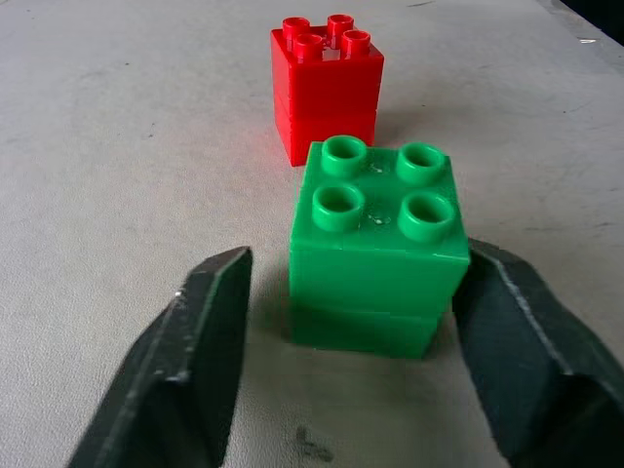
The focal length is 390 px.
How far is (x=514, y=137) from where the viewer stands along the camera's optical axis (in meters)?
0.153

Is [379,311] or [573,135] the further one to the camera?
[573,135]

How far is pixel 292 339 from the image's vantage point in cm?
9.0

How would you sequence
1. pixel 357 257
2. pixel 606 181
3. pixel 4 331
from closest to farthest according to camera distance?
1. pixel 357 257
2. pixel 4 331
3. pixel 606 181

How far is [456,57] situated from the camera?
0.206 m

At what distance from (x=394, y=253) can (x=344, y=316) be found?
0.080ft

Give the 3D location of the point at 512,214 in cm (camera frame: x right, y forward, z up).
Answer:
(6.4, 12.2, 0.7)

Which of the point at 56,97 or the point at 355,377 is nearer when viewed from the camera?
the point at 355,377

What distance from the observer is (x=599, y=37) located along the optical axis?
22.4 centimetres

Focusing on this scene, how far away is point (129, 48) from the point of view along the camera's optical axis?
0.211 metres

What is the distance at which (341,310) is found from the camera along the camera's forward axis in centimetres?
8.6

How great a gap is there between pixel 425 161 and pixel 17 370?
0.105m

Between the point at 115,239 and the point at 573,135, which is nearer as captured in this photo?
the point at 115,239

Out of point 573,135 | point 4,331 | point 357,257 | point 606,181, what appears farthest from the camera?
point 573,135

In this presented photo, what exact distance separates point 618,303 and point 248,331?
0.313 ft

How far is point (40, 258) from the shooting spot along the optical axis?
0.355 ft

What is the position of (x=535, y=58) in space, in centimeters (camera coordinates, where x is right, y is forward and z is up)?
(12.1, 20.5, 9.6)

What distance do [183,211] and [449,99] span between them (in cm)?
12.7

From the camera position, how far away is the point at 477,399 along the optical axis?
0.082 meters

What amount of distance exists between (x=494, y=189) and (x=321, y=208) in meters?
0.084

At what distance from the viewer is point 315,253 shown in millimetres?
75

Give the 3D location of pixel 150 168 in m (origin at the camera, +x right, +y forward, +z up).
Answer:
(-0.058, 0.137, 0.024)

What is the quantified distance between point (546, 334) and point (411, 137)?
0.105m
